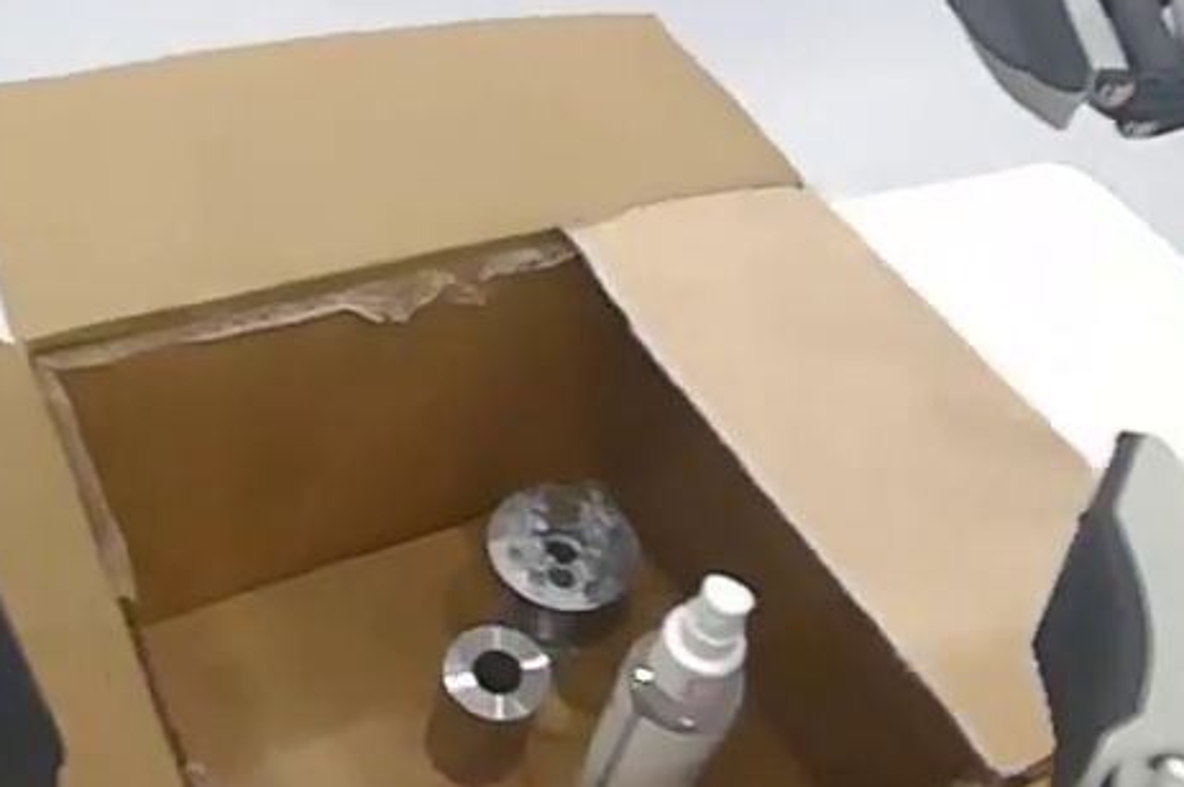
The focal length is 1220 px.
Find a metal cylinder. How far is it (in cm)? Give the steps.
Position in the image: (494, 691)
Edges: (449, 777), (517, 628)
Span in pixels = √((517 − 449)² + (777 − 628)²) = 164 px
Real span ≈ 5.9 cm
Distance from the camera = focal length × real span ÷ span in pixels = 1220 × 5.9 ÷ 164 = 43.9 cm
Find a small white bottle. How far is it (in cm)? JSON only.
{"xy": [676, 698], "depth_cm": 37.8}
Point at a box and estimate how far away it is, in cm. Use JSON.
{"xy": [313, 297], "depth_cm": 40.0}
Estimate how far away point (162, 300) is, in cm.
37.8
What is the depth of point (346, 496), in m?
0.476
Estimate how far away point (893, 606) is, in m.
0.342
